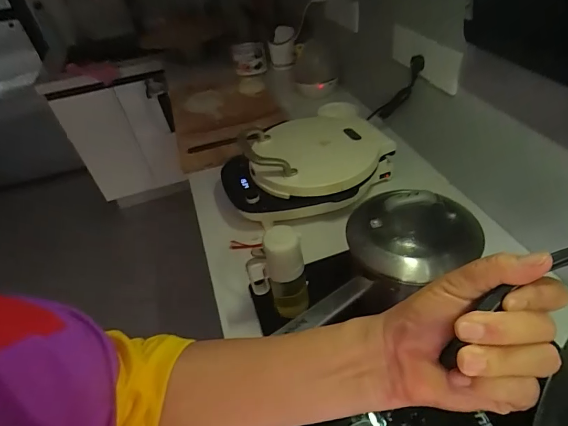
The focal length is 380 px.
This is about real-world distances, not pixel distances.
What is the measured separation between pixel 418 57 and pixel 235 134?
0.541 metres

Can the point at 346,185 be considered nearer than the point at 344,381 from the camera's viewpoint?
No

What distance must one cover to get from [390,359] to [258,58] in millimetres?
1289

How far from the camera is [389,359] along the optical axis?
0.786 feet

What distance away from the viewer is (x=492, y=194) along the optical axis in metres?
0.649

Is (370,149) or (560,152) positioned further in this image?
(370,149)

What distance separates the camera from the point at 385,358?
0.241m

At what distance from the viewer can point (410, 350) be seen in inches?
9.14

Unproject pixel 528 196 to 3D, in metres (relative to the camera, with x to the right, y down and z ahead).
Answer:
(0.409, -0.028, 0.599)

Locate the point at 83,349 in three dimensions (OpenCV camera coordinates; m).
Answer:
(-0.124, 0.085, 0.245)

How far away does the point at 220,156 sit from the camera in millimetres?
1049

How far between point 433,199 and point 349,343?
304mm

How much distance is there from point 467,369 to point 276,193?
625 millimetres

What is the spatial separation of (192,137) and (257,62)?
43.8cm

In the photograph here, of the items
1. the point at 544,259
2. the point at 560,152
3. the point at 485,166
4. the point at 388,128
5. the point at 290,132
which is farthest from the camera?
the point at 388,128

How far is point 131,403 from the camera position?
0.270 meters

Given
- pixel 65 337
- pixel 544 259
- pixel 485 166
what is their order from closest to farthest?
1. pixel 544 259
2. pixel 65 337
3. pixel 485 166

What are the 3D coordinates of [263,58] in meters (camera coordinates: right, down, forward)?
(-0.071, -0.548, 1.340)

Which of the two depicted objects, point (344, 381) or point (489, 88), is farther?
point (489, 88)

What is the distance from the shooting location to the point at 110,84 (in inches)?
65.17

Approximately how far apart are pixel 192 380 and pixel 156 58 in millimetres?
1610

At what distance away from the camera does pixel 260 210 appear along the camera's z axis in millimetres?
782

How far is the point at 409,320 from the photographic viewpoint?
0.234 meters
